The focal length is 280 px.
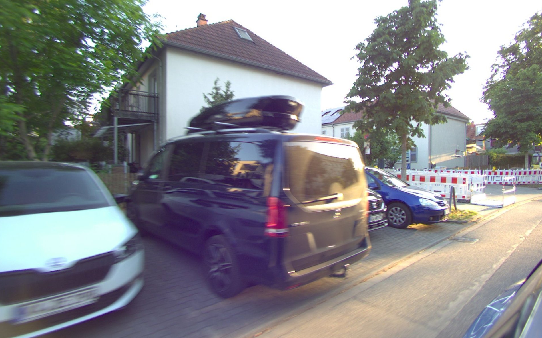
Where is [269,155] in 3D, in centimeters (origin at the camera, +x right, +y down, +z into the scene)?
(-1, -13, 280)

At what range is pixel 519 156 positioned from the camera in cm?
3333

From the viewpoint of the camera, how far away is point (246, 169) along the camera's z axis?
298cm

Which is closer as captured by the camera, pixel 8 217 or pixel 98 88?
pixel 8 217

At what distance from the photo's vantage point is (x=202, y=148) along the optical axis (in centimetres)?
379

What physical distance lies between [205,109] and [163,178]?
1.26 metres

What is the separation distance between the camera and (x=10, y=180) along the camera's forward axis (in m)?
3.70

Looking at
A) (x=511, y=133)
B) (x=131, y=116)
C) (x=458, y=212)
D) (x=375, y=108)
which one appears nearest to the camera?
(x=458, y=212)

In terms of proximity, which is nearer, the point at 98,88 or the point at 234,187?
the point at 234,187

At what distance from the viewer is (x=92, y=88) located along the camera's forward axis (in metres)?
8.40

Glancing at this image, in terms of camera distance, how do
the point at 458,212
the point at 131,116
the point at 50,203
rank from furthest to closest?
the point at 131,116, the point at 458,212, the point at 50,203

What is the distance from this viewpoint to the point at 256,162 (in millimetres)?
2907

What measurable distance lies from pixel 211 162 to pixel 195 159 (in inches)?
15.7

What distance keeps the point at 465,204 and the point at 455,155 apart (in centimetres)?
2108

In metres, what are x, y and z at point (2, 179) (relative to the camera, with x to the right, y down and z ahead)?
(-3.49, 0.13, 3.65)

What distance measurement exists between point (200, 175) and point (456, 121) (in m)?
31.8

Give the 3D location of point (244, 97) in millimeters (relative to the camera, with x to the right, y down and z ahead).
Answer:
(-379, -955, 3926)

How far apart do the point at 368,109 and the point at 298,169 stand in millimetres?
8669

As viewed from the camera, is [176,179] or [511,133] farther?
[511,133]

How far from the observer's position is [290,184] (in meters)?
2.77

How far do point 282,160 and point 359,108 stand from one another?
825cm

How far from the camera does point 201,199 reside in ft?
11.8

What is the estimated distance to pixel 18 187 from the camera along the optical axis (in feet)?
14.4
